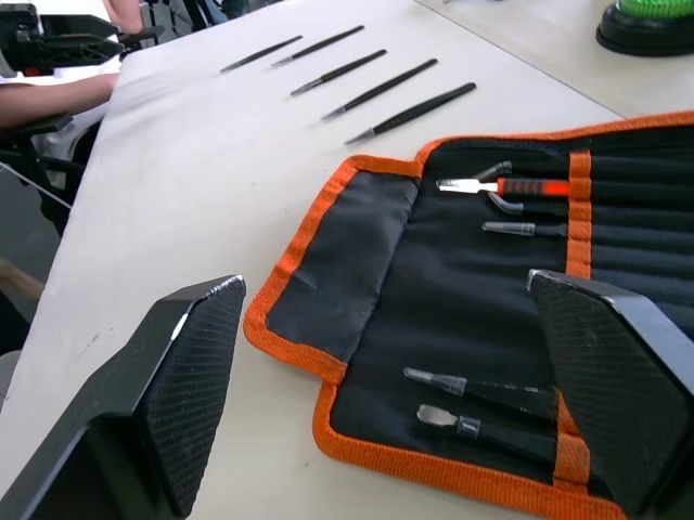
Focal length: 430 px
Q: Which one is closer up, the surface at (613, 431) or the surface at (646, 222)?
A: surface at (613, 431)
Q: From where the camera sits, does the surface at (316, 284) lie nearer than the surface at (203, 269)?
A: Yes.
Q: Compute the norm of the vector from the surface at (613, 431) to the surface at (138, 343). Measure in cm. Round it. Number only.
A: 8
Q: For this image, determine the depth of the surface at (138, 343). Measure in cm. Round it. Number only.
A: 7
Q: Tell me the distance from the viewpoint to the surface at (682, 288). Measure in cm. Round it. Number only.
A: 17
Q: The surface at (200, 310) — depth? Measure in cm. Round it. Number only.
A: 8
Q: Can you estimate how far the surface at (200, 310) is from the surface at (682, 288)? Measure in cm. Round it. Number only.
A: 19
